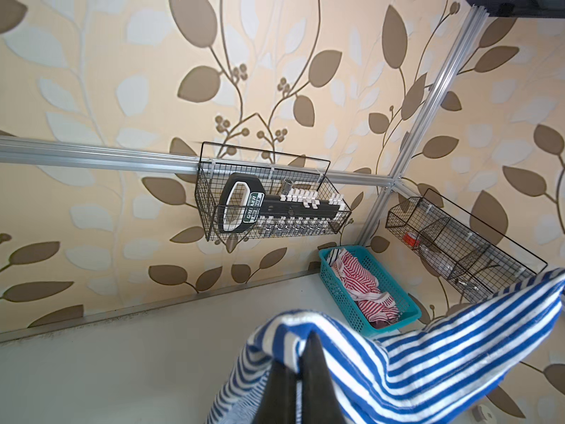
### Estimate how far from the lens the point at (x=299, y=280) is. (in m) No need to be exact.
The camera is 0.92 m from the point at (x=299, y=280).

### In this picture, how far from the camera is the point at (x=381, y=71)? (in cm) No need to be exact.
It's 63 cm away.

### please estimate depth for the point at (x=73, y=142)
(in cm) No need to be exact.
Maybe 46 cm.

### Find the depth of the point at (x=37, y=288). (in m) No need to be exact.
It's 0.57 m away.

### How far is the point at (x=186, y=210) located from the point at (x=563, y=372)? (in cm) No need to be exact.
Straight line: 101 cm.

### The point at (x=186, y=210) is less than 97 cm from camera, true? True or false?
true

